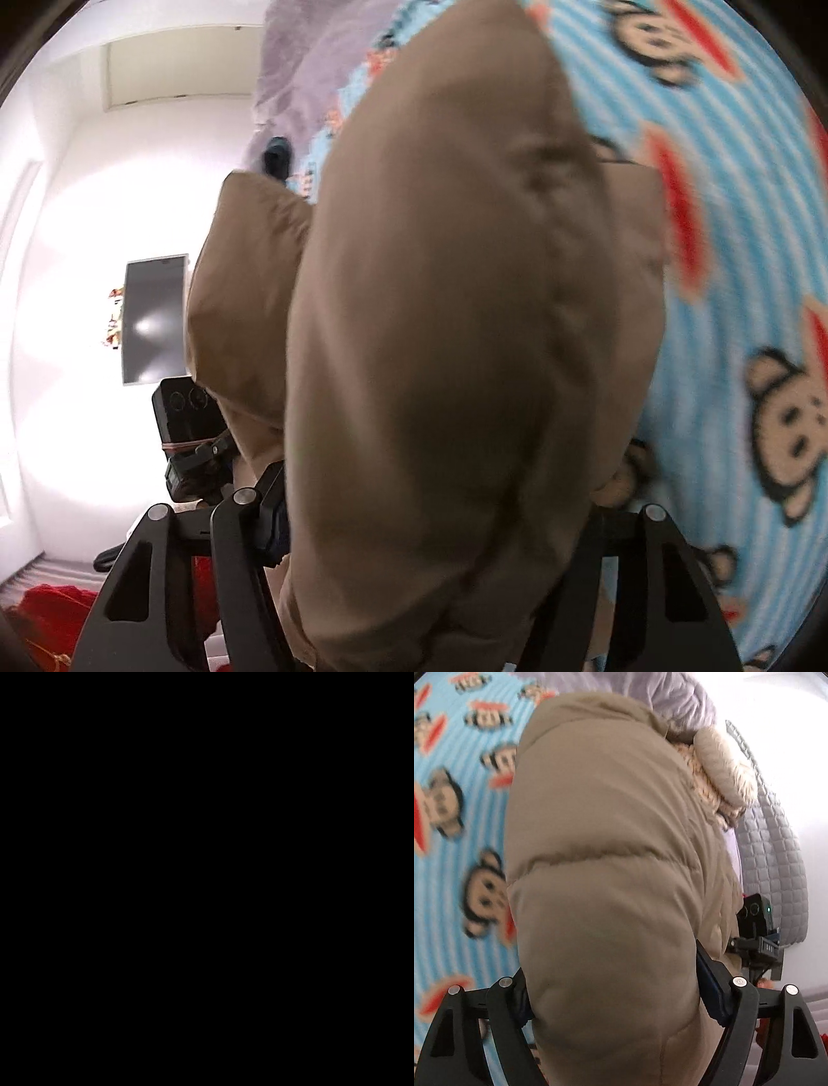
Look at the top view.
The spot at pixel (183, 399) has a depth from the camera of twenty-three centimetres.
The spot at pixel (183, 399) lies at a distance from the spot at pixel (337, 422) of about twenty-six centimetres.
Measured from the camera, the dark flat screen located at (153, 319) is one hundred thirty-two centimetres away.
